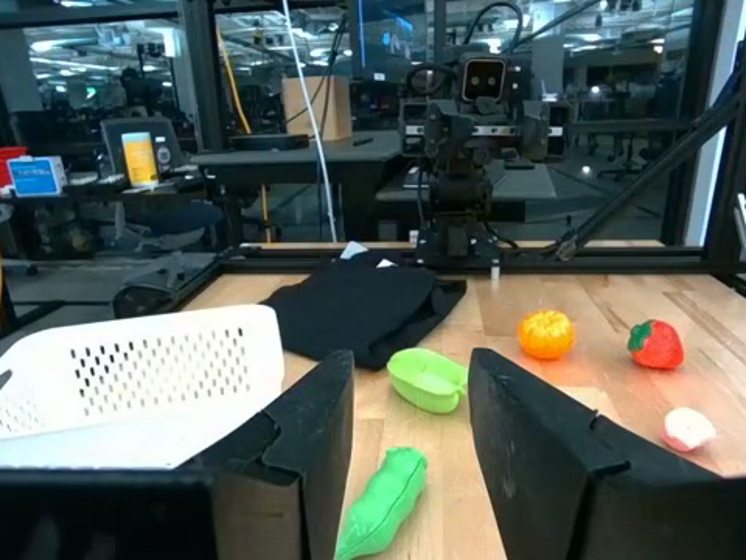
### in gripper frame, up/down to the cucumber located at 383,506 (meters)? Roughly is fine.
down by 0.16 m

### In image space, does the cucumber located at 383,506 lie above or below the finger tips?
below

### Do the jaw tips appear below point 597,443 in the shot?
no

